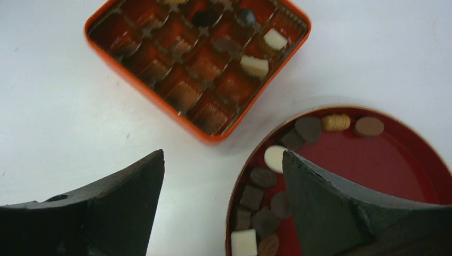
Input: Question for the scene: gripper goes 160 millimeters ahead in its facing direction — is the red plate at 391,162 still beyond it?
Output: no
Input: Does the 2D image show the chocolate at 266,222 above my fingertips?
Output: no
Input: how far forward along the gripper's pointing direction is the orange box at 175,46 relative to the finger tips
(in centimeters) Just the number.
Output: 17.1
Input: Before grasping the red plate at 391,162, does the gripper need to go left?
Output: no
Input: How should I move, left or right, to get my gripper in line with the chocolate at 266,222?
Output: right
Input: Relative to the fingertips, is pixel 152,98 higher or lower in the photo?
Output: higher
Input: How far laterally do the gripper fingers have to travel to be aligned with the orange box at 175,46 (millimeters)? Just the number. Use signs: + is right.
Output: -59
